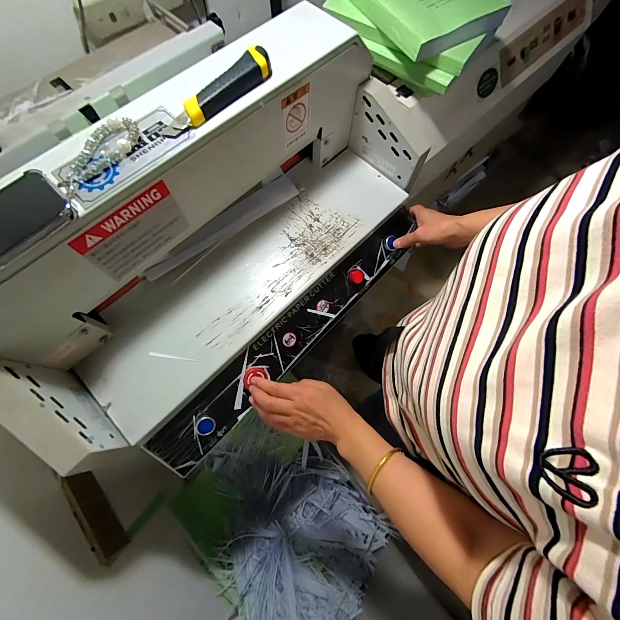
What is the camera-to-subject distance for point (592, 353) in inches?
6.21

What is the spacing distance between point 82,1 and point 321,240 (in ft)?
2.533

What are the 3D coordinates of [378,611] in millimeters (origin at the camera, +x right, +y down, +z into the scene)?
(150, 662, 662)

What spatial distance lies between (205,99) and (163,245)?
0.185 m

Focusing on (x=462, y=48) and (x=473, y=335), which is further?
(x=462, y=48)

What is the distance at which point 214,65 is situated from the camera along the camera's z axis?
1.309 ft

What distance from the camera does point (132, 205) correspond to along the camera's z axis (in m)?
0.338

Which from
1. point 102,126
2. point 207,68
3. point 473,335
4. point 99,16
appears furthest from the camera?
point 99,16

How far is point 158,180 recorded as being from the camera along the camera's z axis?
340mm

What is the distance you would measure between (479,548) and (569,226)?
281 millimetres

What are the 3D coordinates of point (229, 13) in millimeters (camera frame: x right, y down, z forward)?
(-243, -897, 913)

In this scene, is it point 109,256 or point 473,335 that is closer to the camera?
point 473,335

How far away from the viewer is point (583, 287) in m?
0.176

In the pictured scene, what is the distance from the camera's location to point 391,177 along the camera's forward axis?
0.567m

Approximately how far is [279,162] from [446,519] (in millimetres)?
508

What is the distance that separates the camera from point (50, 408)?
346 mm

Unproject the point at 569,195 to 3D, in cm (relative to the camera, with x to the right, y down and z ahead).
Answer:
(17.4, -7.6, 20.2)

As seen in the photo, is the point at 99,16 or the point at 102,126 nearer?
the point at 102,126

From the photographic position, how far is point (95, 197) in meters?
0.312

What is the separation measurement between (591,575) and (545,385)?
85mm

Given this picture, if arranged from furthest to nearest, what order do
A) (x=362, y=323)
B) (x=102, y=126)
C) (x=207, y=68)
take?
(x=362, y=323) → (x=207, y=68) → (x=102, y=126)

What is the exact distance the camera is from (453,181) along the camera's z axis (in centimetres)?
158.0

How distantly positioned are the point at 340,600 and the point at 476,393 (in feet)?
2.863
